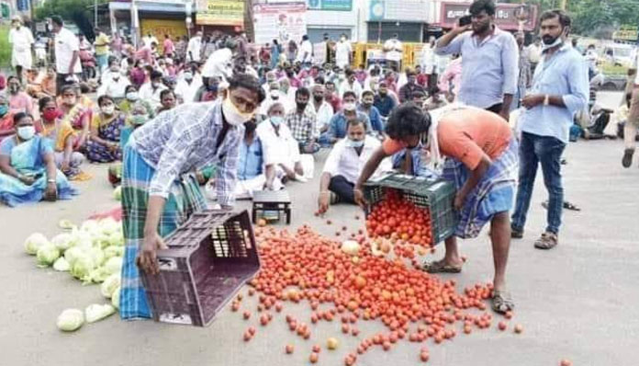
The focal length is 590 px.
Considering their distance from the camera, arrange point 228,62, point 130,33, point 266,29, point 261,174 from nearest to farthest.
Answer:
1. point 261,174
2. point 228,62
3. point 266,29
4. point 130,33

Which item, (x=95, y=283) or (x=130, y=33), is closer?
(x=95, y=283)

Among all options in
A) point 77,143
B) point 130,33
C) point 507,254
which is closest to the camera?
point 507,254

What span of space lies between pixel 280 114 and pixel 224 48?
174 inches

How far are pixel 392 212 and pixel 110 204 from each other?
4.15m

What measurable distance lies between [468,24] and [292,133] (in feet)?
14.6

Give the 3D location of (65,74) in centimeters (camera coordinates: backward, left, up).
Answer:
(-1212, 521, 221)

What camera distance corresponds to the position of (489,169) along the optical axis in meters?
4.14

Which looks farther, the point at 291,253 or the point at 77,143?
the point at 77,143

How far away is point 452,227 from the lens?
427 centimetres

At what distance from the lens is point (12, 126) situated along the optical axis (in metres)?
8.05

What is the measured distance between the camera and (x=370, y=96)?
10047 millimetres

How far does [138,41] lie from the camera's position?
80.0ft

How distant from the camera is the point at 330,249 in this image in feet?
16.9

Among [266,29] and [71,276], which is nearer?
[71,276]

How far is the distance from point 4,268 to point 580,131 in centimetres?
1052

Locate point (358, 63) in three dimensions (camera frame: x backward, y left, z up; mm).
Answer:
(-24188, -1598, 4868)

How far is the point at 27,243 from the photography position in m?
5.41

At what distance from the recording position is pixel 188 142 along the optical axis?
3346 mm

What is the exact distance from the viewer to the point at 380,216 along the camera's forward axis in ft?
14.1

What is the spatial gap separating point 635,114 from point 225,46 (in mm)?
7722

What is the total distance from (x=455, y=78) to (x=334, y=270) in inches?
266

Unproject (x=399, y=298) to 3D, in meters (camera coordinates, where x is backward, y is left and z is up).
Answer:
(-4.22, -0.57, -0.82)
